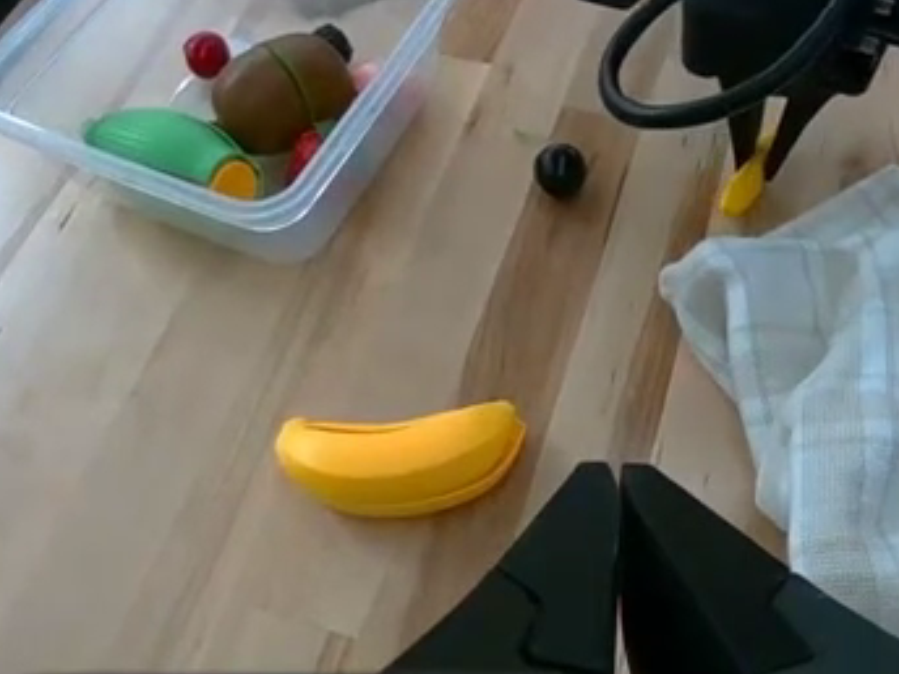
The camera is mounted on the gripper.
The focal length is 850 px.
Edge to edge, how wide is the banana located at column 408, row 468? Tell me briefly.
3.4 cm wide.
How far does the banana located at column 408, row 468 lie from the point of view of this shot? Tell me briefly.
Somewhere near 31.5 cm.
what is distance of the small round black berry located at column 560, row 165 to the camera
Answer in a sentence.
It's roughly 39.7 cm from the lens.
